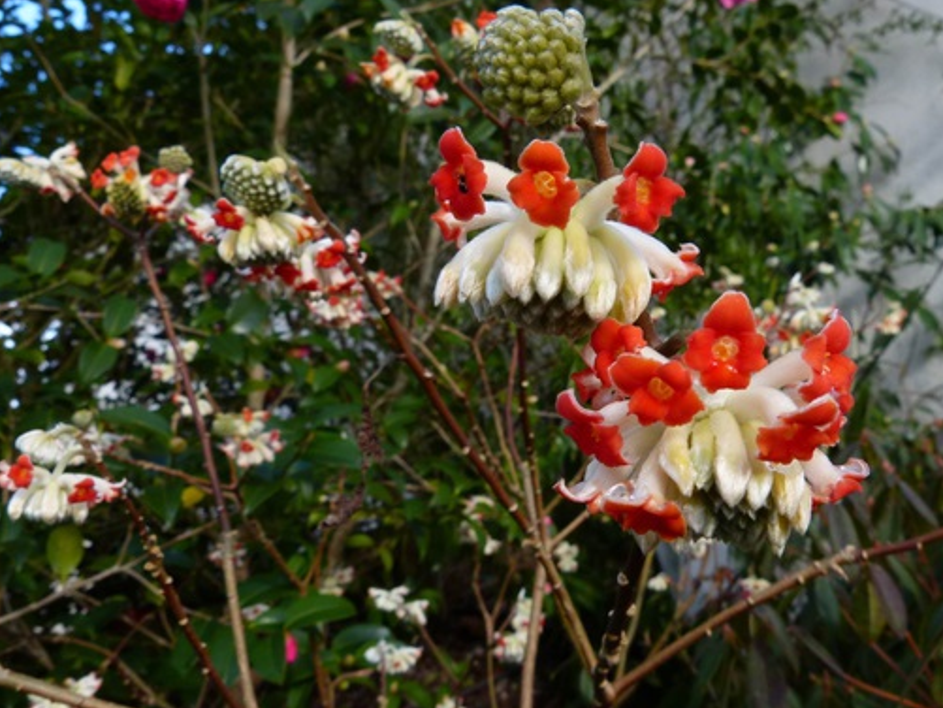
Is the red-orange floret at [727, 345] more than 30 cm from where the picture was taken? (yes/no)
No
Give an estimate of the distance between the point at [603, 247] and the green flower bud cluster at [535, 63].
3.1 cm
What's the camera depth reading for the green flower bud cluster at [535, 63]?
14.7 cm
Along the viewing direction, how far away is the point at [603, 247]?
15.2 cm
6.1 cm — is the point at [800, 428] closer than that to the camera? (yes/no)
No
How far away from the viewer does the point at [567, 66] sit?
14.8 cm
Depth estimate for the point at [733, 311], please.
14.2 cm
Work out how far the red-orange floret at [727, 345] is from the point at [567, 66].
5.1 cm
